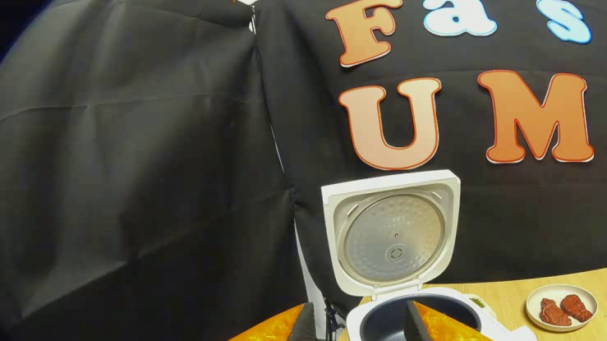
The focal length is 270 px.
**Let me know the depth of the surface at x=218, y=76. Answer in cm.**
80.8

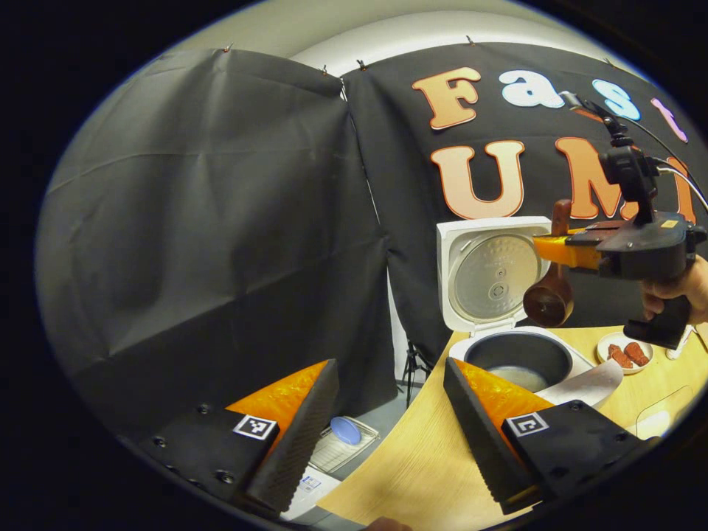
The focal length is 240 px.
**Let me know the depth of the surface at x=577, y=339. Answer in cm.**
41.5

